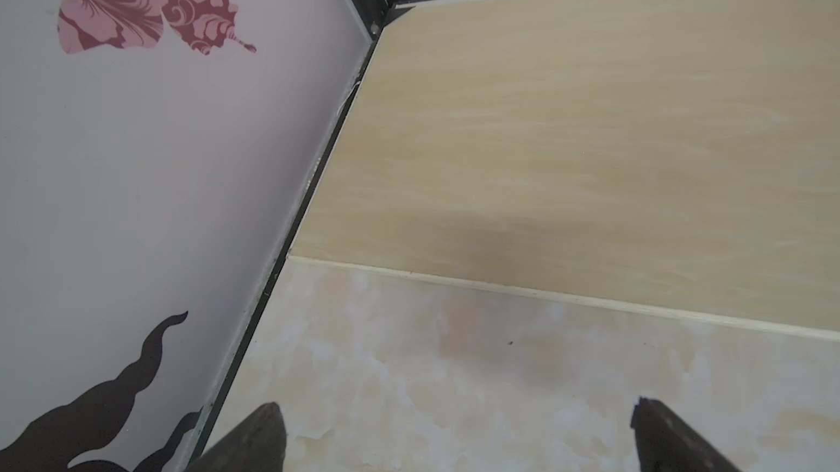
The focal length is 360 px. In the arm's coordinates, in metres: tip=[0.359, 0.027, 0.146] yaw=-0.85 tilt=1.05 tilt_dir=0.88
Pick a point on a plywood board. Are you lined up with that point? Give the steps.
Plywood board: pixel (701, 140)
Where the gripper would land if lowered vertically: (519, 446)
Gap right in the image ≈ 0.145 m
Gap up in the image ≈ 0.172 m
Image right, in the arm's axes = (cos(yaw), sin(yaw)) = (cos(-0.85), sin(-0.85)) = (0.660, -0.751)
Image up, in the arm's axes = (-sin(yaw), cos(yaw)) = (0.751, 0.660)
Move = gap right × image right + gap up × image up = 0.145 × (0.660, -0.751) + 0.172 × (0.751, 0.660) = (0.225, 0.005) m
Goal = tip + move = (0.359, 0.027) + (0.225, 0.005) = (0.584, 0.032) m
Distance to move = √(0.225² + 0.005²) = 0.225 m
Lined up (within 0.02 m)? 0.225 ≥ 0.02, so no
